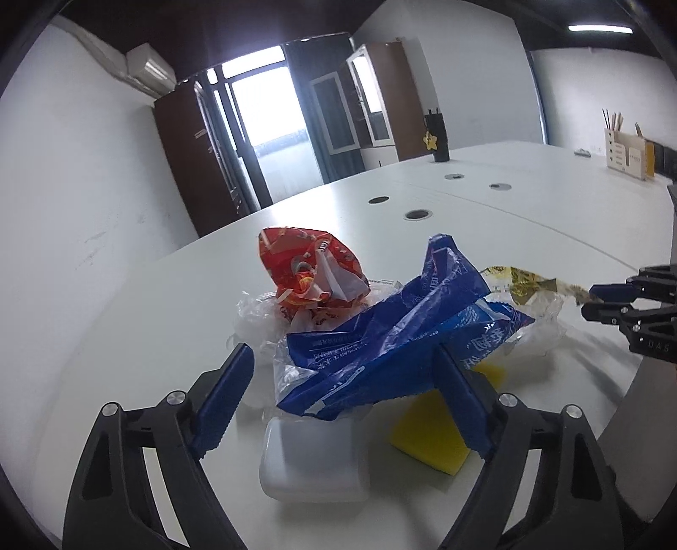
Out of the blue plastic bag at <398, 339> and the red snack bag at <313, 271>, which one is the farther away?
the red snack bag

I want to know how far the white plastic container at <313, 457> is from the camera. Answer in m.
about 0.125 meters

Which has the larger distance to the camera, the spot at pixel <279, 192> or the spot at pixel <384, 65>?
the spot at pixel <279, 192>

Is the spot at pixel <350, 108> or the spot at pixel <282, 181> the nearer one?
the spot at pixel <350, 108>

Given the spot at pixel <215, 108> and the spot at pixel <125, 331>, return the one closer to the camera.
the spot at pixel <125, 331>

